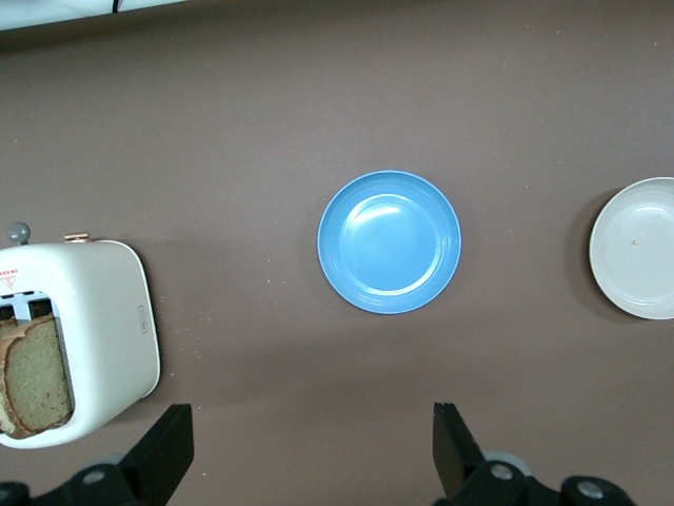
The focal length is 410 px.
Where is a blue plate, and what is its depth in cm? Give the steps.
Position in the image: (390, 231)
Opposite edges: (338, 292), (440, 191)
Span in the image = √((440 − 338)² + (292 − 191)²) = 144 px
Physical span ≈ 19.9 cm
Distance from the camera = focal length × physical span / span in the image = 410 × 19.9 / 144 = 56.7 cm
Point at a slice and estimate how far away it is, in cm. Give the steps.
Position in the image: (36, 403)
Opposite edges: (19, 326), (39, 433)
Span in the image = √((39 − 19)² + (433 − 326)²) = 109 px
Physical span ≈ 10.7 cm
Distance from the camera = focal length × physical span / span in the image = 410 × 10.7 / 109 = 40.2 cm
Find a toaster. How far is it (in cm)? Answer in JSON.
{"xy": [90, 281], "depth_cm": 46.5}
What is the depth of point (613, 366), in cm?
59.1
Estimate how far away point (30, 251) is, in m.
0.440
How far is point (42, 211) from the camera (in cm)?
59.3
